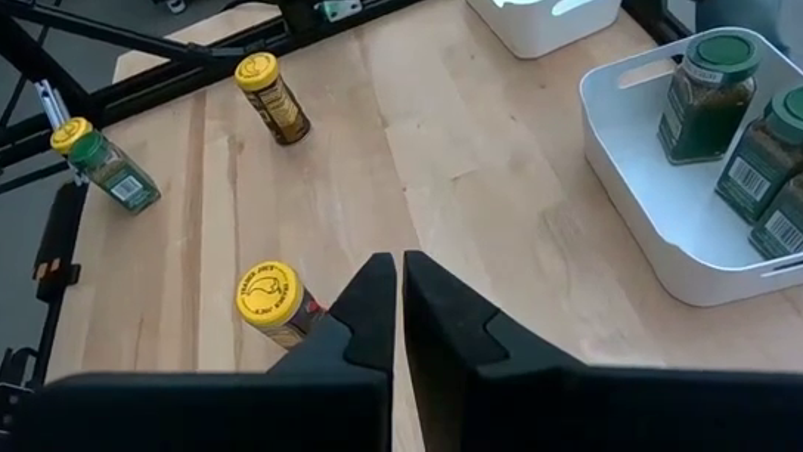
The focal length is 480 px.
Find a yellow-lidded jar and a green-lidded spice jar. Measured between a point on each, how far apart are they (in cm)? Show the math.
Yellow-lidded jar: at (278, 305), depth ~ 34.2 cm
Green-lidded spice jar: at (710, 95), depth ~ 34.6 cm
Gap in the image plane ~ 35.0 cm
Depth gap = 34.6 - 34.2 = 0.4 cm
Distance = sqrt(gap in the image plane**2 + depth gap**2) = sqrt(35.0**2 + 0.4**2) = 35.0 cm
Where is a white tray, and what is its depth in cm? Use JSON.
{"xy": [691, 232], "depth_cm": 37.8}
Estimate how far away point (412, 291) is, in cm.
8.8
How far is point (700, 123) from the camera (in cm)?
36.7
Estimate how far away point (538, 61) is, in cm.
53.6
